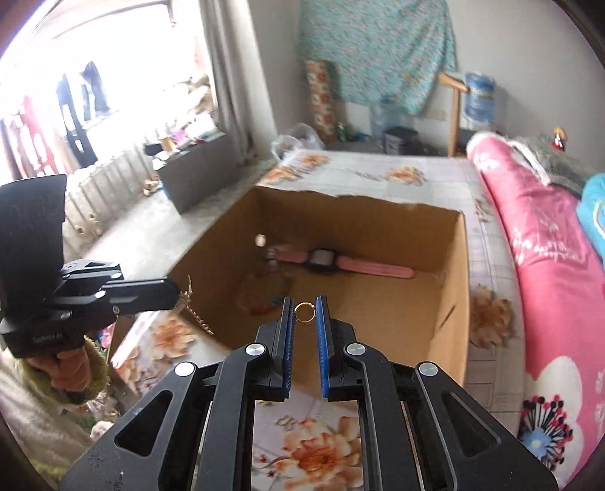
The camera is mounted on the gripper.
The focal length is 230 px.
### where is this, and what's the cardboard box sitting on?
It's in a lived-in room, with the box on a surface covered in a flower-patterned cloth.

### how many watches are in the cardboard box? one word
one

### Who's closer to the camera, the open cardboard box at (377, 223) or the pink-strapped watch at (321, 261)?
the open cardboard box

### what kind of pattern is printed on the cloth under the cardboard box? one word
floral

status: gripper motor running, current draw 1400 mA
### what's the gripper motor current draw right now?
1400 mA

